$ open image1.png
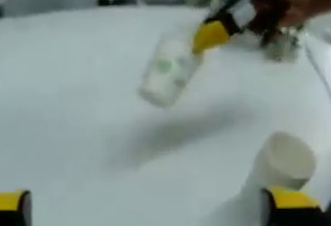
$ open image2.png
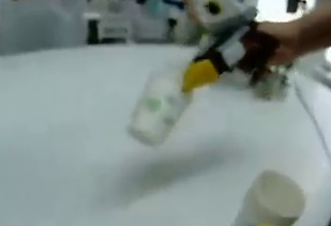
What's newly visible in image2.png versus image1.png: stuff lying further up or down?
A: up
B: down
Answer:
A
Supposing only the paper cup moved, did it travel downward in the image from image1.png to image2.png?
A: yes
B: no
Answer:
A
